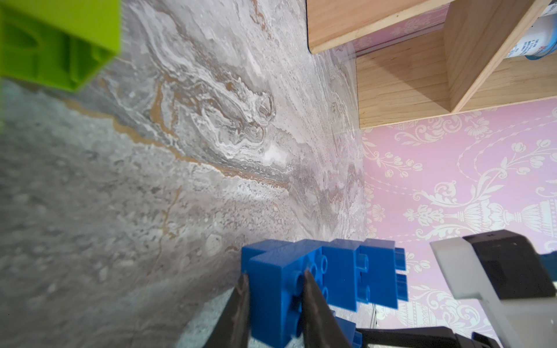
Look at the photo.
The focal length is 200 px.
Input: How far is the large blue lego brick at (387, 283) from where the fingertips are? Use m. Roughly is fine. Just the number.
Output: 0.07
